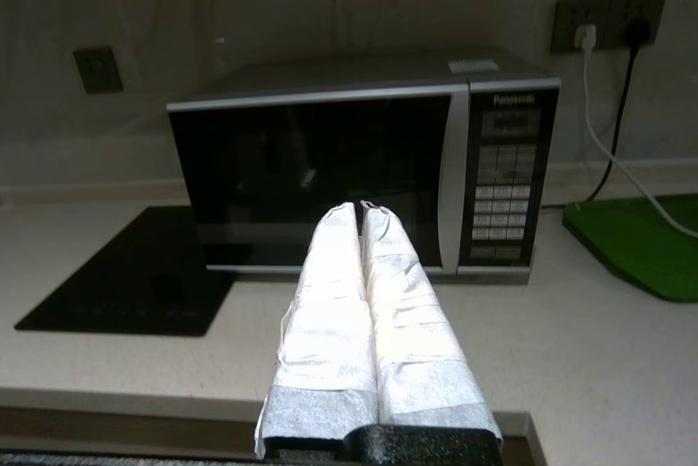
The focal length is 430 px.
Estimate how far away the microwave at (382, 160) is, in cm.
56.1
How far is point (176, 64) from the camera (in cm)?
91.0
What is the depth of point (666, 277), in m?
0.60
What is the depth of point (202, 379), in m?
0.53
